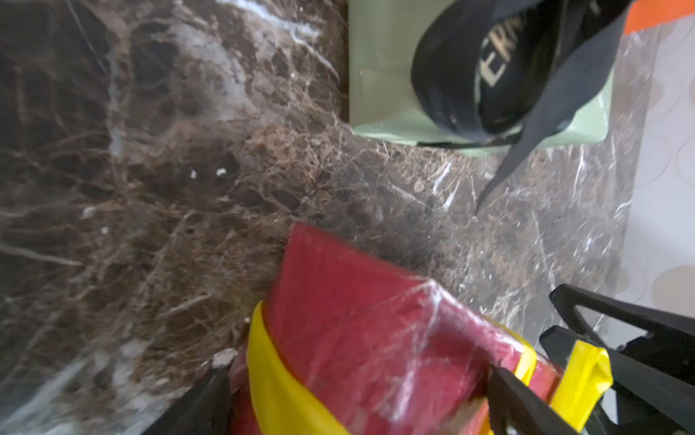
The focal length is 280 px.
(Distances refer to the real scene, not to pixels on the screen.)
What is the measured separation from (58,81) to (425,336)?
12.4cm

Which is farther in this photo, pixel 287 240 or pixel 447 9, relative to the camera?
pixel 287 240

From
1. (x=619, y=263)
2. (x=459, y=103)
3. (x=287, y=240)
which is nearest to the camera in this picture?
(x=459, y=103)

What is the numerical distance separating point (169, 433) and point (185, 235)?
0.058m

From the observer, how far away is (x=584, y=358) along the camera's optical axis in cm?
10.6

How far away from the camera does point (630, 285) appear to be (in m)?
0.529

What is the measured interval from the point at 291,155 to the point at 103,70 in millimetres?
62

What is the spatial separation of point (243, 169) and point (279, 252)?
36 mm

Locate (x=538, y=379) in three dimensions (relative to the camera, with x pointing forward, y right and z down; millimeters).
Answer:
(109, 77, 61)

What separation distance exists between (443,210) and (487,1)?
12.9 cm

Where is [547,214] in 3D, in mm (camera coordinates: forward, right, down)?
(283, 206, -3)

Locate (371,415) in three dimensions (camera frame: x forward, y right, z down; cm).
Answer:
(7.6, 0.7, 5.1)

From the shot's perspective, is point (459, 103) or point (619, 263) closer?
point (459, 103)

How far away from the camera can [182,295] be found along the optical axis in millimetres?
105

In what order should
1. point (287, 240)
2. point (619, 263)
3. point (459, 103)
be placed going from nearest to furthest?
point (459, 103)
point (287, 240)
point (619, 263)

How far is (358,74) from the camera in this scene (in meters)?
0.120

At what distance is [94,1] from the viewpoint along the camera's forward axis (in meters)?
0.085

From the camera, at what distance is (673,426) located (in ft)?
0.434

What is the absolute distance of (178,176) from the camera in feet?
0.330

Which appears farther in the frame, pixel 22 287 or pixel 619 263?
pixel 619 263

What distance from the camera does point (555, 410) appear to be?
106 mm

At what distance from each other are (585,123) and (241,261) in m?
0.165

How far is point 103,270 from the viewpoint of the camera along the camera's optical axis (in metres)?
0.092
